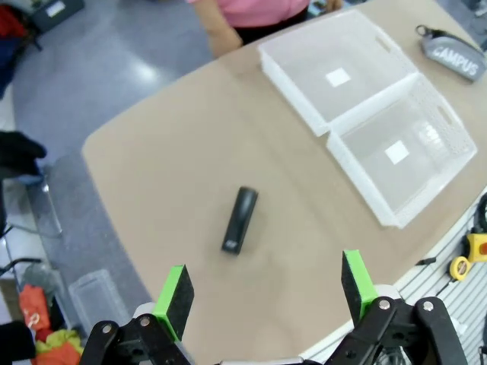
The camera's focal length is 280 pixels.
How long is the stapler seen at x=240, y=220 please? Approximately 4.4 inches
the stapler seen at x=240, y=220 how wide Approximately 1.3 inches
